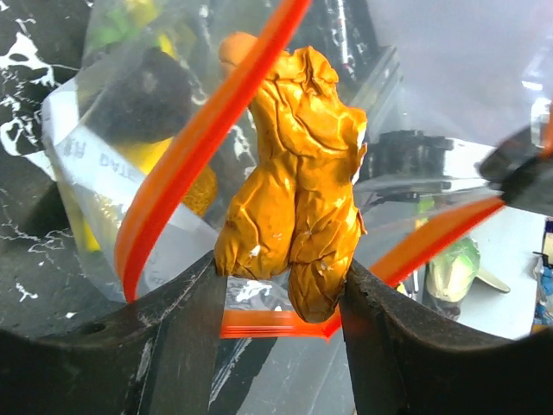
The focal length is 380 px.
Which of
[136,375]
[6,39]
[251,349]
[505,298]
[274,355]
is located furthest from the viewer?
[505,298]

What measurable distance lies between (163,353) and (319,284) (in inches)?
2.36

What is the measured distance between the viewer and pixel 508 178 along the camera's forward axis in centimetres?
10.0

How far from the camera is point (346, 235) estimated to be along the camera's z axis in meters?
0.12

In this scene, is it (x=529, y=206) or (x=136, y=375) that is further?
(x=529, y=206)

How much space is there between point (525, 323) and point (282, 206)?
2.61m

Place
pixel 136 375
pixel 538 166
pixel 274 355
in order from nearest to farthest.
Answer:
1. pixel 136 375
2. pixel 538 166
3. pixel 274 355

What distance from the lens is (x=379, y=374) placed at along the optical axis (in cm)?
7.6

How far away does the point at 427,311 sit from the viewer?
0.280 ft

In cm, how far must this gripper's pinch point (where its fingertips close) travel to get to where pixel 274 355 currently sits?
34.3

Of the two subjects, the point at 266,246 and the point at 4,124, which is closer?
the point at 266,246

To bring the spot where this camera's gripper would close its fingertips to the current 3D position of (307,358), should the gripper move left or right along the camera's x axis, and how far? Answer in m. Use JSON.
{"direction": "right", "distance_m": 0.041}

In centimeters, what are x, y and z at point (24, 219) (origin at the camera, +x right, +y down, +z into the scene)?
(-16.0, 0.7, 23.8)

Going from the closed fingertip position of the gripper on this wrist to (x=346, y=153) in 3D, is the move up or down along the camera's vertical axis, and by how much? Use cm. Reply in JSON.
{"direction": "up", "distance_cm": 3.7}

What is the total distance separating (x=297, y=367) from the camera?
0.50 meters

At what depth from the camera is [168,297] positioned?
0.09m

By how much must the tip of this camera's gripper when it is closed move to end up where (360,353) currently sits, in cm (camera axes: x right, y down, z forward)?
(2.0, 1.7, -5.5)

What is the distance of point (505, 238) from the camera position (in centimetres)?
247.9

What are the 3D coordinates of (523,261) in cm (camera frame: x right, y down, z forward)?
(160.4, 35.1, 236.3)

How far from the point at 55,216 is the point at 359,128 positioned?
0.738ft

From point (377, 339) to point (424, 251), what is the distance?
0.235 feet

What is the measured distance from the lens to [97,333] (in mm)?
69

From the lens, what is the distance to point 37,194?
24.3 centimetres

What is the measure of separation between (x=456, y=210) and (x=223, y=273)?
7.9 centimetres

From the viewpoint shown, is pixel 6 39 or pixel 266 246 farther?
pixel 6 39

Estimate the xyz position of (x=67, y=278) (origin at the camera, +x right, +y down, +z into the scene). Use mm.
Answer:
(-145, 50, 261)

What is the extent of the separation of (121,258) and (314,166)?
7.3 cm
